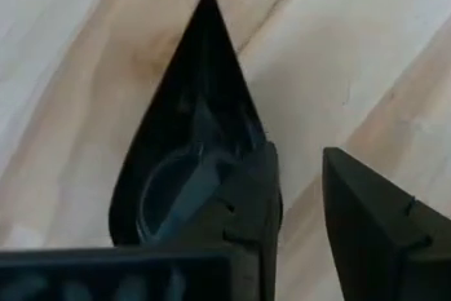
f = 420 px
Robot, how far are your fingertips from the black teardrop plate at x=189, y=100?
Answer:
Looks like 4.5 centimetres.
